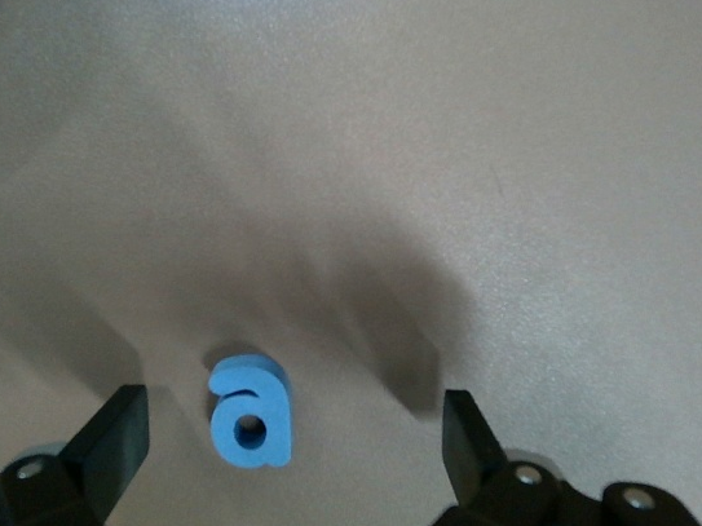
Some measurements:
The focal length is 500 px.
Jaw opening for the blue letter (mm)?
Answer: 22 mm
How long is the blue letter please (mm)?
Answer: 34 mm
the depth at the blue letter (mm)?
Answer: 154 mm
